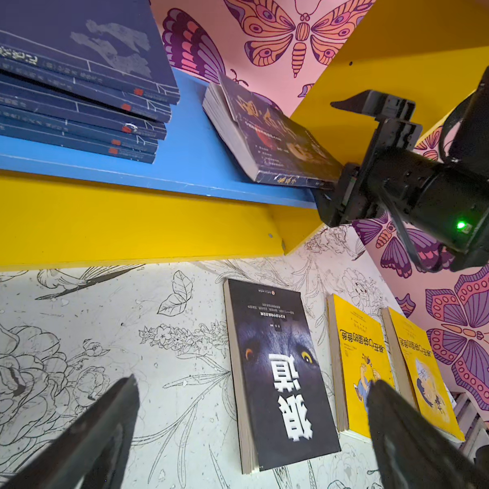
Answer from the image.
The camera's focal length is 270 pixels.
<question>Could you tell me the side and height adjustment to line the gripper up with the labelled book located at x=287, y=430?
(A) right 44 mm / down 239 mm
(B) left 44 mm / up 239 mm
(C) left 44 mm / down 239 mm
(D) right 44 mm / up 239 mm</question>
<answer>A</answer>
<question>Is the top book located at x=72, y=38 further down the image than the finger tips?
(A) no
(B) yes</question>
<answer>A</answer>
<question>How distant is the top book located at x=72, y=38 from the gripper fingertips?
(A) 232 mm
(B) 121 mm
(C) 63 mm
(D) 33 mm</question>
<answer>A</answer>
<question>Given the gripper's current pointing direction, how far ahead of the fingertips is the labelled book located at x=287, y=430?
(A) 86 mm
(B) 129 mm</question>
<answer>B</answer>
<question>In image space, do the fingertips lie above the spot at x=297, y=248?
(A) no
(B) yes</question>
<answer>A</answer>
